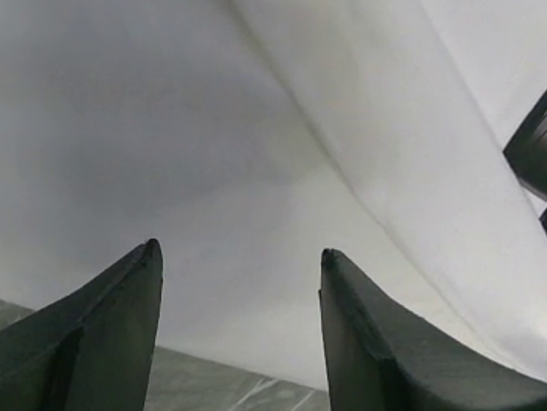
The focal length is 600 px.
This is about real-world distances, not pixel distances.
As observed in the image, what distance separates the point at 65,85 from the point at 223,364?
0.124 metres

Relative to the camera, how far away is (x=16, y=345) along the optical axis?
0.084m

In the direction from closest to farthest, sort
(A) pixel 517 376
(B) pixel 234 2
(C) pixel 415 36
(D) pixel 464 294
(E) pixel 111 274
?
(A) pixel 517 376 → (E) pixel 111 274 → (B) pixel 234 2 → (C) pixel 415 36 → (D) pixel 464 294

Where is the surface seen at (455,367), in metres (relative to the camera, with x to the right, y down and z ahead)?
(0.024, 0.021, 0.079)

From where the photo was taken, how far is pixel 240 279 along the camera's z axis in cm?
20.1

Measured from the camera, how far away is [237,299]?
205 millimetres

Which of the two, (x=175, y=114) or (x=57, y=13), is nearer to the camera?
(x=57, y=13)

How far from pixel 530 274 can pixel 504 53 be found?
11.5 centimetres

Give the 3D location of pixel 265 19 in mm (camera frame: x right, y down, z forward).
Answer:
(-2, -47, 149)

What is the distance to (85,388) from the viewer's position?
0.291 ft

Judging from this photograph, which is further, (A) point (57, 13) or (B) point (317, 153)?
(B) point (317, 153)

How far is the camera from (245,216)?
185mm

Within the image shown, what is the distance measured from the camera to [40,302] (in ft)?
0.574

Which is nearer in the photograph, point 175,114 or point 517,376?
point 517,376

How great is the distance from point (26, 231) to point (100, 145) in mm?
32

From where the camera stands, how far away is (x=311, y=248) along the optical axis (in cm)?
20.4

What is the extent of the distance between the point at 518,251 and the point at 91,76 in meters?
0.186

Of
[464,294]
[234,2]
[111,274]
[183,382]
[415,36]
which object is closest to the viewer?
[111,274]

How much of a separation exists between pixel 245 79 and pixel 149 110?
2.6 centimetres

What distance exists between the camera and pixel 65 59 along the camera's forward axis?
13.7cm

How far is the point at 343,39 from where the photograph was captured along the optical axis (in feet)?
0.528

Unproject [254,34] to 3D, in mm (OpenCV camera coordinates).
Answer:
(-5, -43, 150)

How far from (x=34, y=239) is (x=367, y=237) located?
11.0cm
